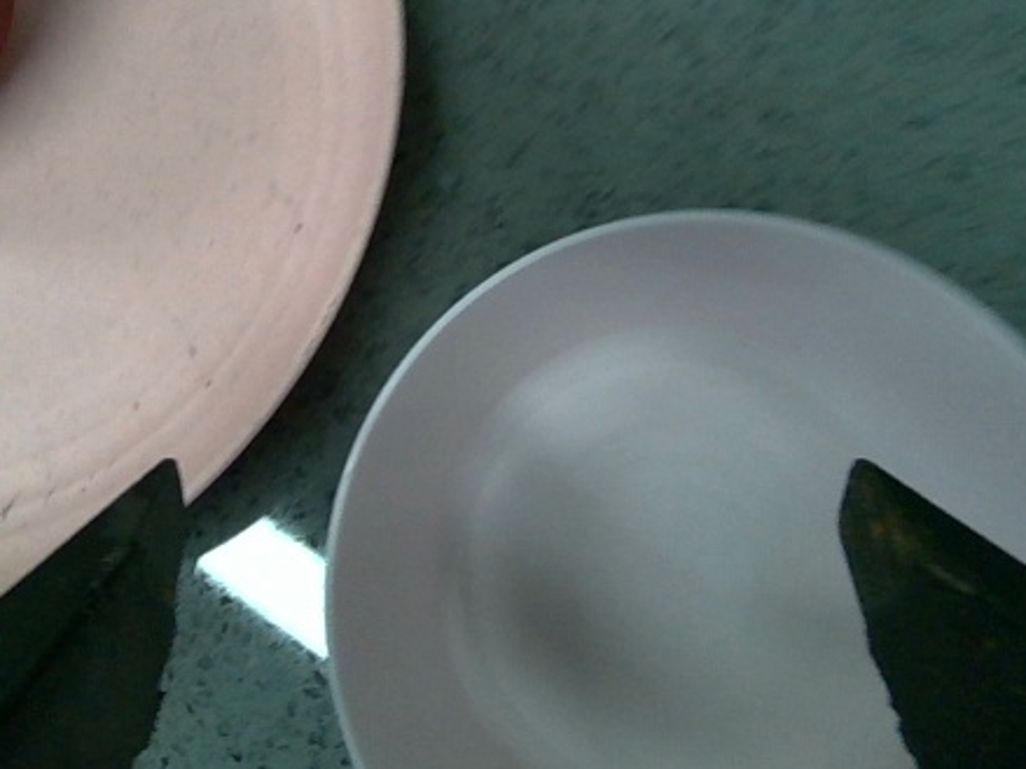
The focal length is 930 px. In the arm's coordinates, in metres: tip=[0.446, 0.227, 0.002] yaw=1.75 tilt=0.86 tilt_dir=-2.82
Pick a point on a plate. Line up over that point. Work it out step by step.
Plate: at (592, 608)
Going straight down, the gripper lands at: (527, 533)
Error right in the image: about 0.013 m
Error up in the image: about -0.013 m
Image right, in the arm's axes = (cos(yaw), sin(yaw)) = (cos(1.75), sin(1.75)) = (-0.178, 0.984)
Image up, in the arm's axes = (-sin(yaw), cos(yaw)) = (-0.984, -0.178)
Move = error right * image right + error up * image up = 0.013 * (-0.178, 0.984) + (-0.013) * (-0.984, -0.178) = (0.010, 0.015) m
New position = tip + move = (0.446, 0.227) + (0.010, 0.015) = (0.456, 0.242) m
Distance to move = sqrt(0.010^2 + 0.015^2) = 0.018 m
Already lined up (within 0.02 m)? 0.018 < 0.02, so yes
